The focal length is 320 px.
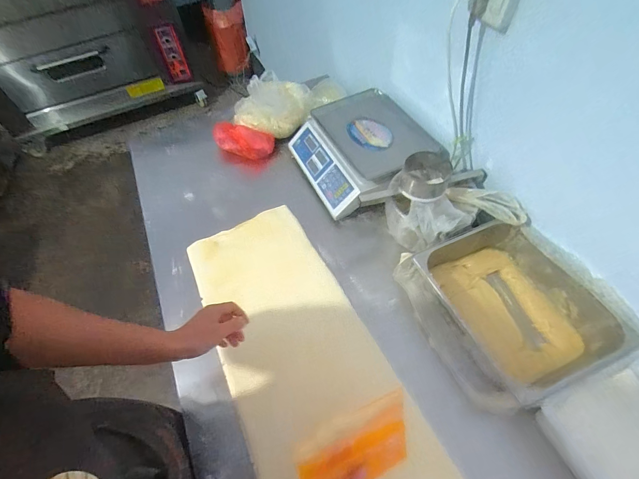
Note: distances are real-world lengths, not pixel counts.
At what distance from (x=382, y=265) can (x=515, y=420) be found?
1.429 feet

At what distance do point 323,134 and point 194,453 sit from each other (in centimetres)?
85.7

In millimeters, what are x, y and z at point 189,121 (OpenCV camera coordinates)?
(-554, -498, 1333)

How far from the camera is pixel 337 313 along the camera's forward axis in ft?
2.420

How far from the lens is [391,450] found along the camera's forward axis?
1.580ft

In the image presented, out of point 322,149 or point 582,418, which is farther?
point 322,149

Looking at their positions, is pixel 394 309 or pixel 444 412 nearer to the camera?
pixel 444 412

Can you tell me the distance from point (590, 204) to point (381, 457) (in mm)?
643

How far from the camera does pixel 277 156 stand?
102.6cm

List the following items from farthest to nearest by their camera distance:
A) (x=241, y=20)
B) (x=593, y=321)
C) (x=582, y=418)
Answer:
(x=241, y=20), (x=593, y=321), (x=582, y=418)

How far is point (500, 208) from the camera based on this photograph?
75.2 centimetres

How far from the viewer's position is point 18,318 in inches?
16.48

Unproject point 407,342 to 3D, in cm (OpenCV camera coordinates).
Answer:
(18.7, 22.2, 69.4)

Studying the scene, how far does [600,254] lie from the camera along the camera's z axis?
2.247 ft

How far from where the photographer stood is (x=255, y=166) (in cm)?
104.1

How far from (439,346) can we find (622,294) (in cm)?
36.0

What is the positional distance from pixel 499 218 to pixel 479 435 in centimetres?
44.8

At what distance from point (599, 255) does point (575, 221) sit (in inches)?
3.17

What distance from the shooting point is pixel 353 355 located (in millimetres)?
701

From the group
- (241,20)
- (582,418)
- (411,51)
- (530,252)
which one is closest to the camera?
(582,418)

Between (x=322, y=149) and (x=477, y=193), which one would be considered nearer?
(x=477, y=193)

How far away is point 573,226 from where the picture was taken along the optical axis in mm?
708

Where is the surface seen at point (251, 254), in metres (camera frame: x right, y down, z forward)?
(-0.181, 0.039, 0.825)
